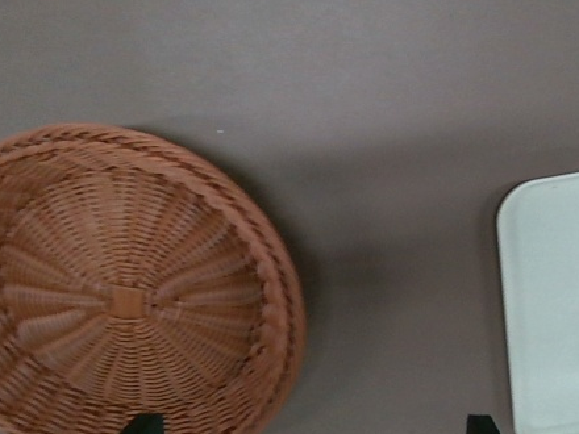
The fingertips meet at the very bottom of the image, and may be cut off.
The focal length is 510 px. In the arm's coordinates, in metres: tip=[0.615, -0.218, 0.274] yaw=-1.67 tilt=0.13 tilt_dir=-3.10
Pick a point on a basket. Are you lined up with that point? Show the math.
Basket: at (111, 293)
Where the gripper would land: (334, 226)
Offset right in the image: about -0.189 m
Offset up in the image: about -0.052 m
Image right, in the arm's axes = (cos(yaw), sin(yaw)) = (cos(-1.67), sin(-1.67)) = (-0.099, -0.995)
Image up, in the arm's axes = (-sin(yaw), cos(yaw)) = (0.995, -0.099)
Move = offset right * image right + offset up * image up = -0.189 * (-0.099, -0.995) + (-0.052) * (0.995, -0.099) = (-0.033, 0.193) m
Goal = tip + move = (0.615, -0.218) + (-0.033, 0.193) = (0.582, -0.025) m
Length of the move = sqrt((-0.033)^2 + 0.193^2) = 0.196 m
Lined up (within 0.02 m)? 0.196 >= 0.02, so no
